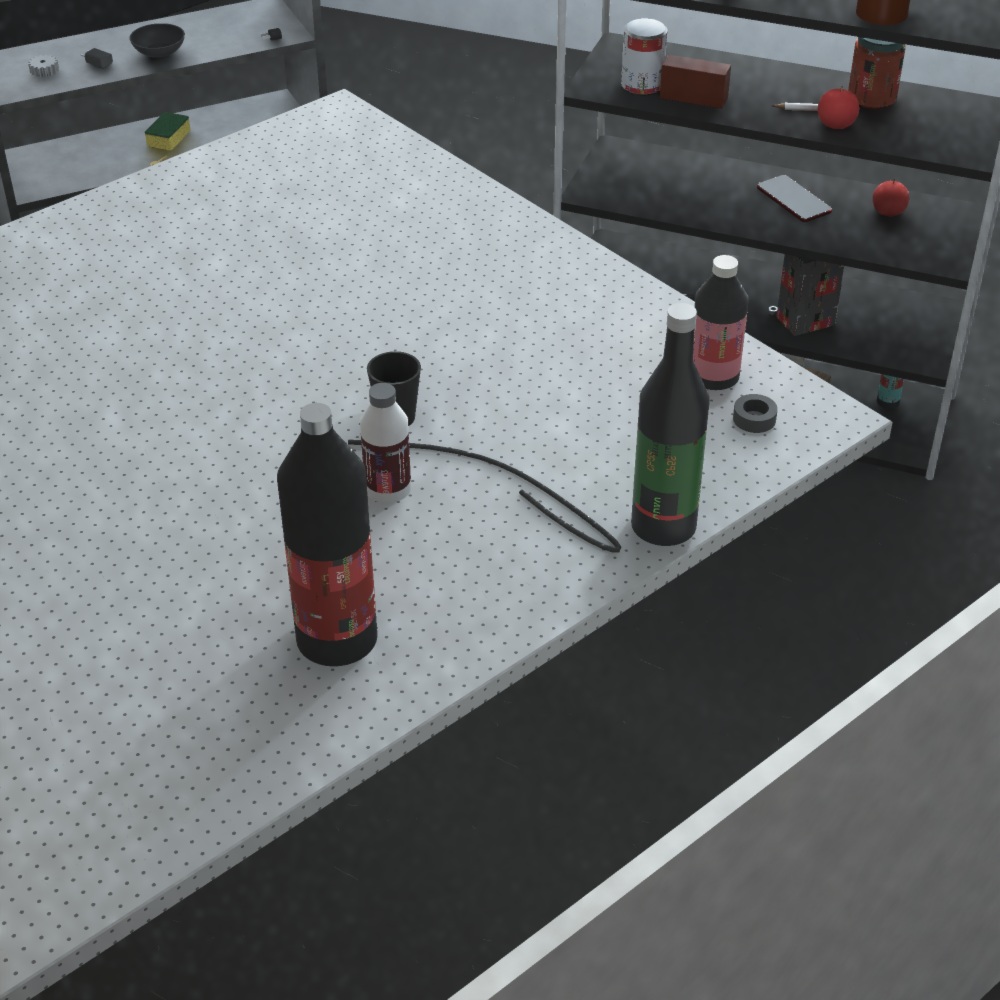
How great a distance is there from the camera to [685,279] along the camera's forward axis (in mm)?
3249

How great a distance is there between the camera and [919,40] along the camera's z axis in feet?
8.641

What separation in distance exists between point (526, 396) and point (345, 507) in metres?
0.536

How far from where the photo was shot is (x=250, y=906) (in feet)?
8.073

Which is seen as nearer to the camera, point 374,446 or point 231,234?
point 374,446

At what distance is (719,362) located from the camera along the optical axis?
2119 mm

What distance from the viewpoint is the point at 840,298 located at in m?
3.202

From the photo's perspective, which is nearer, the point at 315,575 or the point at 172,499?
the point at 315,575

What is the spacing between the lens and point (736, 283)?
6.784ft

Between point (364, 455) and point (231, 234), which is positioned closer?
point (364, 455)

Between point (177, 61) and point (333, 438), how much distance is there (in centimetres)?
202.3

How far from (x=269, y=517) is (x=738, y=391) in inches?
24.35

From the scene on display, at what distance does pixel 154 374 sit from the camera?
2.175 metres

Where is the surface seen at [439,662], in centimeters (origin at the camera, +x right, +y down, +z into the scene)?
(-6.4, 17.3, 180.1)

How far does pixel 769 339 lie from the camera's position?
3.105 m

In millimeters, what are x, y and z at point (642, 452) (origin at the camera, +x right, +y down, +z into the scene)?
(157, -52, 1865)

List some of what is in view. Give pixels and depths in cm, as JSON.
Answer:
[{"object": "bottle", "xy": [327, 543], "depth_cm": 167.7}]

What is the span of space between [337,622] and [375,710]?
9.9 centimetres
